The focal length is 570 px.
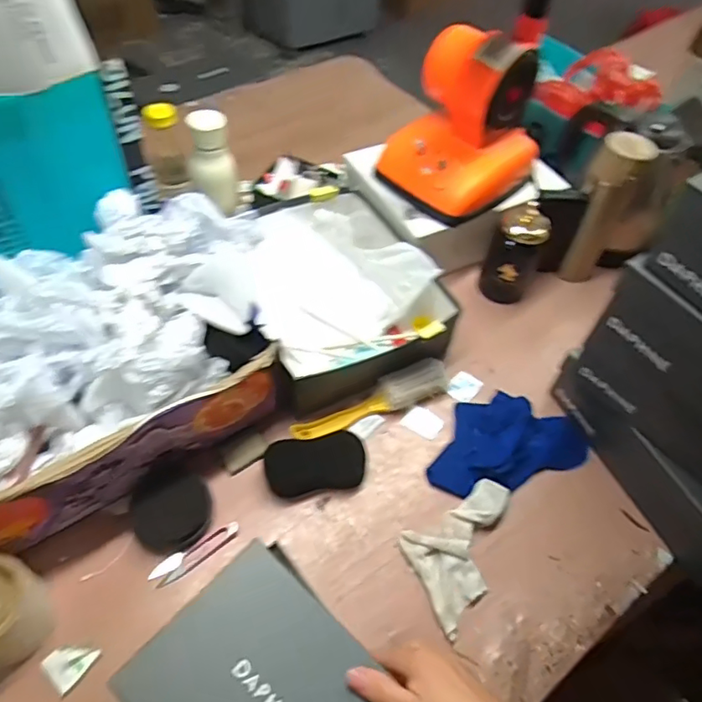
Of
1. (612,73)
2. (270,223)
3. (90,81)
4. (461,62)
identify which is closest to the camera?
(90,81)

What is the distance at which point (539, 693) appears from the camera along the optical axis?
1.886 ft

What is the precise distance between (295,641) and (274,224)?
58.6 cm

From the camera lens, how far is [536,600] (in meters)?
0.63

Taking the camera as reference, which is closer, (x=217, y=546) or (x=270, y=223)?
(x=217, y=546)

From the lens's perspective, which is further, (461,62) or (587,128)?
(587,128)

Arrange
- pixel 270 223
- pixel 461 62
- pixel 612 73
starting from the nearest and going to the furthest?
pixel 461 62 < pixel 270 223 < pixel 612 73

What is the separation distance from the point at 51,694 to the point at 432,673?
1.263 feet

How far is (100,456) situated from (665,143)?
0.87 metres

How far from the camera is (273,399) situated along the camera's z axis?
707mm

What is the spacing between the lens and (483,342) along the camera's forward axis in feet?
2.78

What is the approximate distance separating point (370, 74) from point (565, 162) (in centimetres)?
48.5

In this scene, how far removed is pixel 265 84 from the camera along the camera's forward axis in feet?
4.08

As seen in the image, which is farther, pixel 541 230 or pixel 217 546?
pixel 541 230

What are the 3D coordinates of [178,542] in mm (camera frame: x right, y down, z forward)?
(-199, 220, 650)

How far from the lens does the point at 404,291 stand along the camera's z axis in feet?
2.72

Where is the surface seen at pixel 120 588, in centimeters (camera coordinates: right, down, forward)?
(-25.3, 26.0, 62.0)

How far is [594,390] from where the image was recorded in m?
0.69

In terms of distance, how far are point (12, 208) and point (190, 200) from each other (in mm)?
197

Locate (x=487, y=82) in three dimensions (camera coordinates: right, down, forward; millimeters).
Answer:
(182, -358, 754)

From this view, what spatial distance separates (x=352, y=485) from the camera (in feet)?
2.33

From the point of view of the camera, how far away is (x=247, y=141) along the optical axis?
1.26 meters

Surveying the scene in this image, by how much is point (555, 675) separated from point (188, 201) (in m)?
0.67
